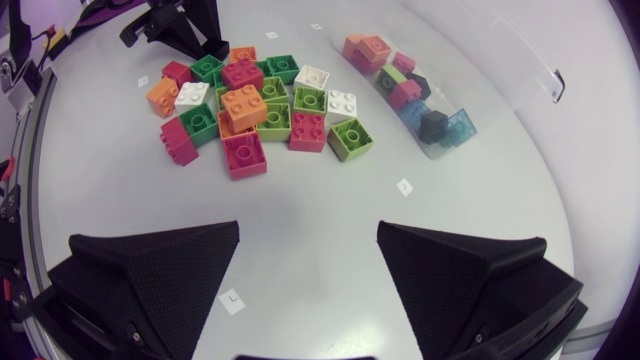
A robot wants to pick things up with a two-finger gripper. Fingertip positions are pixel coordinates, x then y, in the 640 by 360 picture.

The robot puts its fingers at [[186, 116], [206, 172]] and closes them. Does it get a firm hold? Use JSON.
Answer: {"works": false, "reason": "blocked"}

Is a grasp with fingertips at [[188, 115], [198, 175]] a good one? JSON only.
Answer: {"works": false, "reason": "blocked"}

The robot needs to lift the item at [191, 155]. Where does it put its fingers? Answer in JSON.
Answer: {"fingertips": [[161, 161], [199, 134]]}

